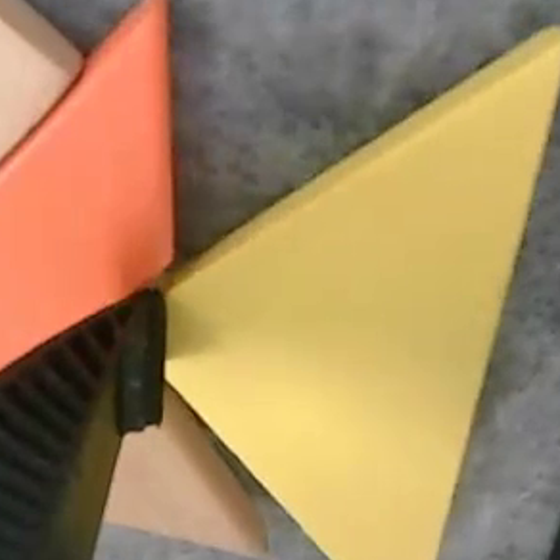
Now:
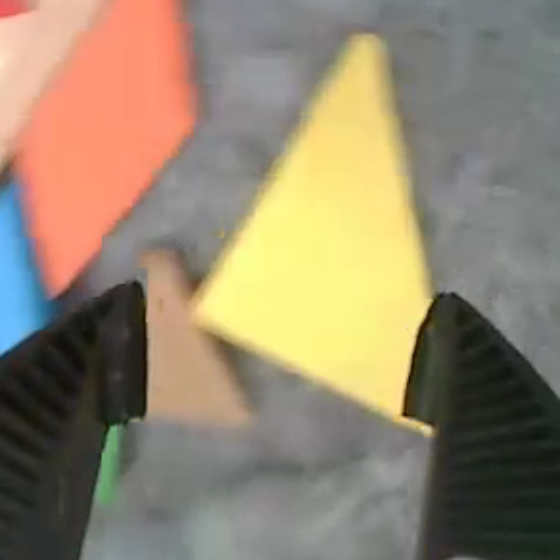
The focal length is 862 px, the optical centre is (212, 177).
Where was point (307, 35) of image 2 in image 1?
[369, 100]
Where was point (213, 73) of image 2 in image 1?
[211, 144]
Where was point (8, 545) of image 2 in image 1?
on the gripper
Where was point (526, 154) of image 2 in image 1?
out of view
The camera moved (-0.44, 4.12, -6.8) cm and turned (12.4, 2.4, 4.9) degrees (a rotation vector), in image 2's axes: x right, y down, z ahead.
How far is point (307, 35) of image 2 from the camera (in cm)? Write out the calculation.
Match in image 1: (369, 100)
Lens distortion: small
With the camera's turn undone = (369, 100) rotated by (-12.4, -2.4, -4.9) degrees = (333, 275)
Shift in y = 275 − 35 = 240 px
Pixels from centre = 275 − 177 = 98 px
Depth = (focal length × move down − pixels from centre × move ahead) ÷ shift = (862 × 4.12 − 98 × (-6.8)) ÷ 240 = (3551.44 − (-666.4)) ÷ 240 = 4217.84 ÷ 240 = 17.6 cm
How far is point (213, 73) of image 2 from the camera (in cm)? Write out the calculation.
Match in image 1: (211, 144)
Lens distortion: small
With the camera's turn undone = (211, 144) rotated by (-12.4, -2.4, -4.9) degrees = (180, 334)
Shift in y = 334 − 73 = 261 px
Pixels from centre = 334 − 177 = 157 px
Depth = (focal length × move down − pixels from centre × move ahead) ÷ shift = (862 × 4.12 − 157 × (-6.8)) ÷ 261 = (3551.44 − (-1067.6)) ÷ 261 = 4619.04 ÷ 261 = 17.7 cm
